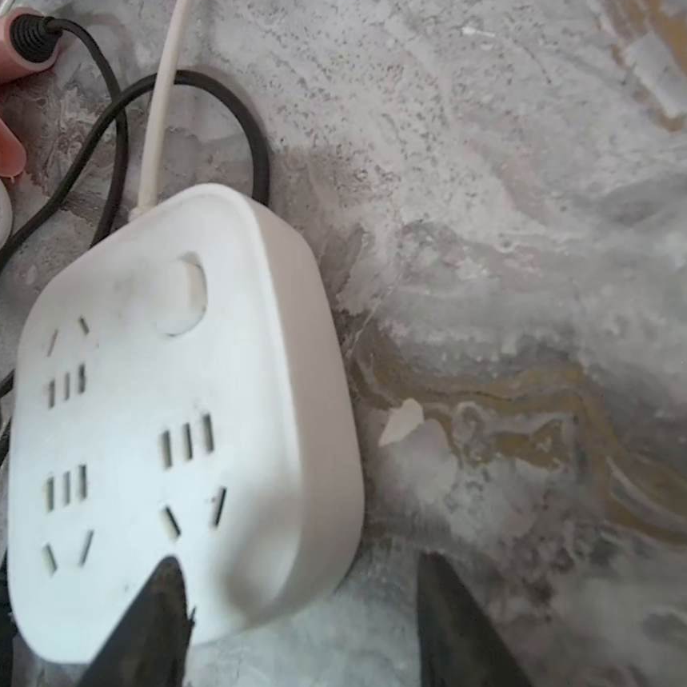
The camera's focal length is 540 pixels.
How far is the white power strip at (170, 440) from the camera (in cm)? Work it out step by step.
Physical size ≈ 9.2 cm
Endpoints: (133, 221), (205, 641)
Apparent size = √((205 − 133)² + (641 − 221)²) = 426 px
Distance from the camera = focal length × physical size ÷ apparent size = 540 × 9.2 ÷ 426 = 11.7 cm
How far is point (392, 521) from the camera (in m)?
0.12
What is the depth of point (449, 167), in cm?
13.0
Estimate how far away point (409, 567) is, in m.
0.11
